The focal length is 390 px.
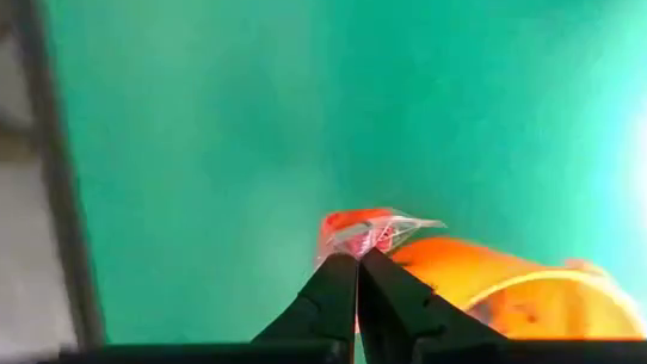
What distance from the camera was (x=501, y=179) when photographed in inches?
11.72

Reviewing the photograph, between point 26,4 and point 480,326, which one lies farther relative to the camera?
point 26,4

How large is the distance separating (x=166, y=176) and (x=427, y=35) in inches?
7.92

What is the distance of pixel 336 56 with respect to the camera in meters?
0.262

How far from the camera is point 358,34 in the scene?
26.2 centimetres

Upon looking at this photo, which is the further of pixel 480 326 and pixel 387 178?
pixel 387 178

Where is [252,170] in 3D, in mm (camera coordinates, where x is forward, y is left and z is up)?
(267, 49, 8)

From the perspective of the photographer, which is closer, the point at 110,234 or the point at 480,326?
the point at 480,326

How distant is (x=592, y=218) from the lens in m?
0.317

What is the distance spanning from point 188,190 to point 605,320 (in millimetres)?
258

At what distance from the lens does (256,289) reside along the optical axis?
0.282 metres

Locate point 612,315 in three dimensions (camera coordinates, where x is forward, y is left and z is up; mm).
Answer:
(198, -150, -70)

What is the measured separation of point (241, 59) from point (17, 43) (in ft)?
0.462

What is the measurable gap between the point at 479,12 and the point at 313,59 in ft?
0.396

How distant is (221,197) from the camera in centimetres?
26.6

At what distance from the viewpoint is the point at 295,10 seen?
0.253m

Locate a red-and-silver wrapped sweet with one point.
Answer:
[373,232]

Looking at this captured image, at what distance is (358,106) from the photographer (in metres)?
0.270
